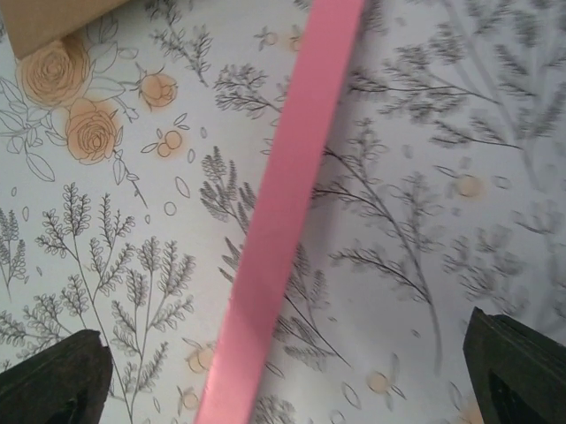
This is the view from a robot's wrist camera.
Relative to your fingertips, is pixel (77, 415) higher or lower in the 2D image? lower
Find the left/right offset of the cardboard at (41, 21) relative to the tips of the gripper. left: 10.9 cm
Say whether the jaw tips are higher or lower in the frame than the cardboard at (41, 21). lower
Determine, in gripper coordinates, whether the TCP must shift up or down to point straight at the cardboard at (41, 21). up
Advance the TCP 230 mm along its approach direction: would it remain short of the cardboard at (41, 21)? no
